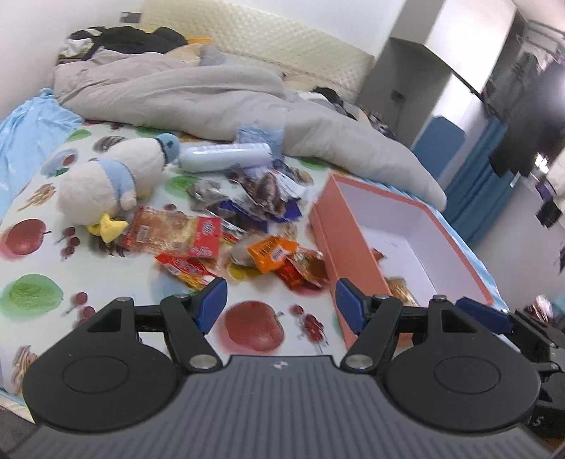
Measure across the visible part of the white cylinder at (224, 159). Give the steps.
Physical span ≈ 5.8 cm
Endpoints: (223, 144), (226, 169)
Apparent span = √((226 - 223)² + (169 - 144)²) = 25 px
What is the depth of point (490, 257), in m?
1.85
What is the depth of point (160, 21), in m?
1.28
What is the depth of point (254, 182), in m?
0.46
